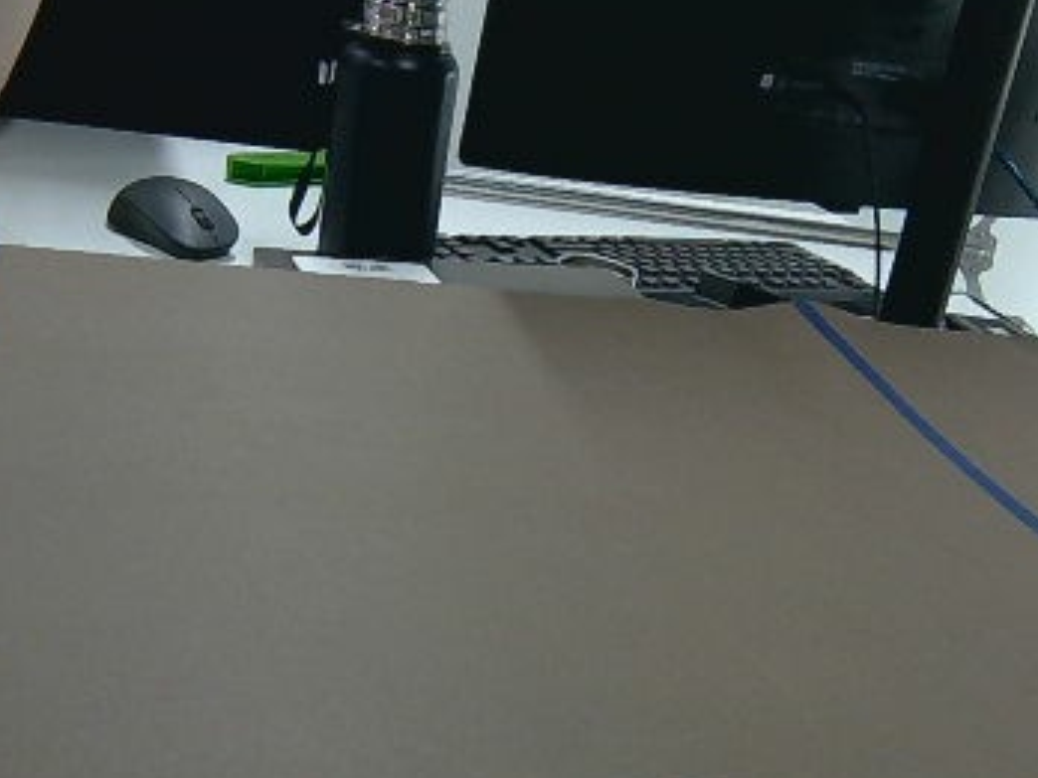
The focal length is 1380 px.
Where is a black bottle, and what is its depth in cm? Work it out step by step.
Position in the image: (395, 84)
Opposite edges: (335, 108), (451, 119)
Size in pixels = √((451 - 335)² + (119 - 108)²) = 117 px
True size ≈ 6.6 cm
Distance from the camera = focal length · true size / size in pixels = 1380 · 6.6 / 117 = 77.8 cm
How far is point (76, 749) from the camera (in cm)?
31.1
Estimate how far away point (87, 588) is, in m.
0.371
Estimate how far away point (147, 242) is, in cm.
94.9
